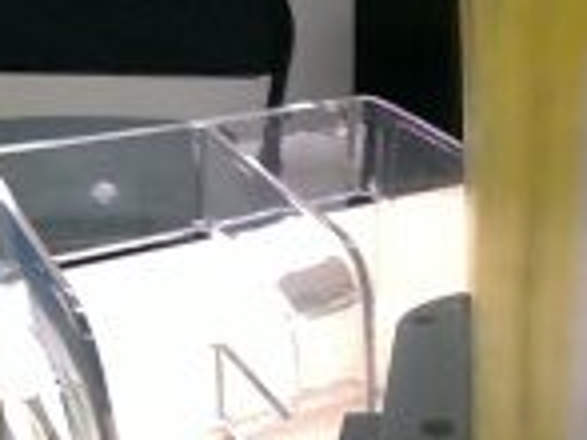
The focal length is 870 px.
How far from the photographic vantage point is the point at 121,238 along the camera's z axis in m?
0.351

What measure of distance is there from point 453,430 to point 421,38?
1468 millimetres

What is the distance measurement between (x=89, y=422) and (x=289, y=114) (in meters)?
0.163

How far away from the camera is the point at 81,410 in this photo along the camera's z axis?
0.846ft

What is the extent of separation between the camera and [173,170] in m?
0.350

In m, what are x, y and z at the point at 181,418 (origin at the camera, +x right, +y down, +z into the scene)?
(-0.050, 0.092, 0.410)

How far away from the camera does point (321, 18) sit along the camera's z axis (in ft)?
6.360

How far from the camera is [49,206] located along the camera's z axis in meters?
0.335

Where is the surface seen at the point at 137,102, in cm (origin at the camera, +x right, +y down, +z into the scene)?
(-23.6, -18.2, 147.4)

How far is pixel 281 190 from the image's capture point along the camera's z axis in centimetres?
31.0

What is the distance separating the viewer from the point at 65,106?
4.806 ft

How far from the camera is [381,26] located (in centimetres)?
158.0
